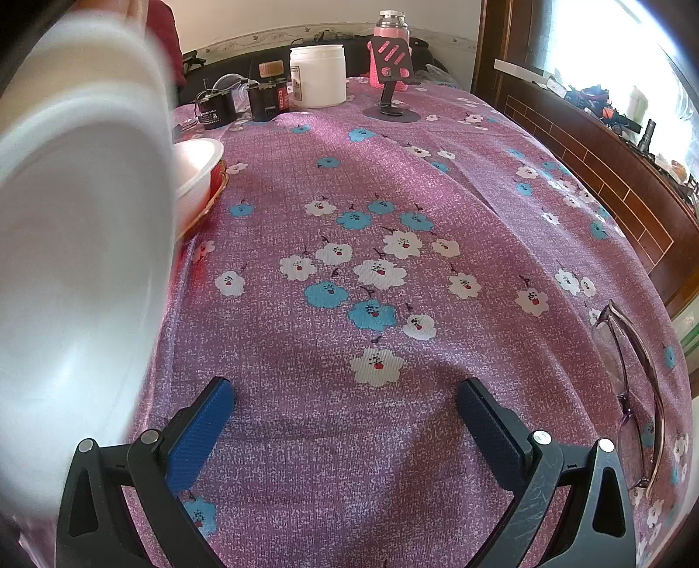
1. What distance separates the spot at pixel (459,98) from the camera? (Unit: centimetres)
Approx. 38.8 cm.
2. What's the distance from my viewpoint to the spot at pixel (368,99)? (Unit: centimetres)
Approx. 36.7 cm.
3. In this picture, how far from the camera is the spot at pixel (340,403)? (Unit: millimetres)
Approx. 132 mm.
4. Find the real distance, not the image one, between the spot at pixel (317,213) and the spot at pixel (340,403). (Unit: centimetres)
Approx. 14.7 cm.
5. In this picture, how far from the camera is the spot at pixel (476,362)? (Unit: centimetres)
Approx. 14.0 cm.
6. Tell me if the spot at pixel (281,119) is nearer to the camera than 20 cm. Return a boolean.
False
